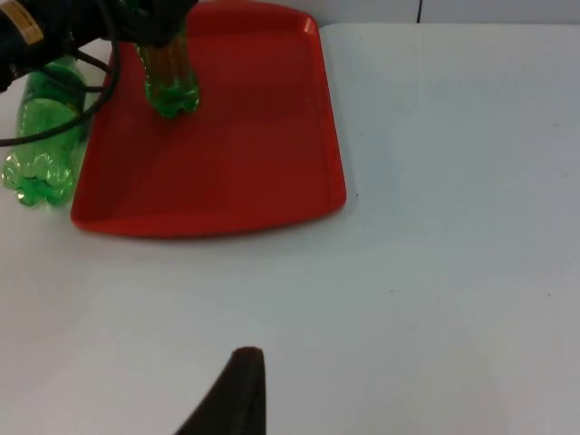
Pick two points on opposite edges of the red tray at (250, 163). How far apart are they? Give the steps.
Real size ≈ 25.5 cm
Edge pixels: (92, 131), (330, 105)
Apparent size = √((330 - 92)² + (131 - 105)²) = 239 px
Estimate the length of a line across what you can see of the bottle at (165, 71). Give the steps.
Real size ≈ 4.9 cm
Edge pixels: (145, 76), (192, 66)
Apparent size = √((192 - 145)² + (76 - 66)²) = 48 px
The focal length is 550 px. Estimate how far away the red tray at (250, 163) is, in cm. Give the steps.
Depth = focal length · real size / apparent size = 550 · 25.5 / 239 = 58.7 cm
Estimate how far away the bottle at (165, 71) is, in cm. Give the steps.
Depth = focal length · real size / apparent size = 550 · 4.9 / 48 = 56.1 cm
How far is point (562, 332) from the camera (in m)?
0.426
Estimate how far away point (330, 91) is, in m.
0.635
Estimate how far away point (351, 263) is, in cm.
47.6
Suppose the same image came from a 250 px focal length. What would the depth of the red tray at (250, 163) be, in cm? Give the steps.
Depth = focal length · real size / apparent size = 250 · 25.5 / 239 = 26.7 cm
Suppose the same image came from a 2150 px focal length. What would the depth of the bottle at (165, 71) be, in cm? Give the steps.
Depth = focal length · real size / apparent size = 2150 · 4.9 / 48 = 219.5 cm
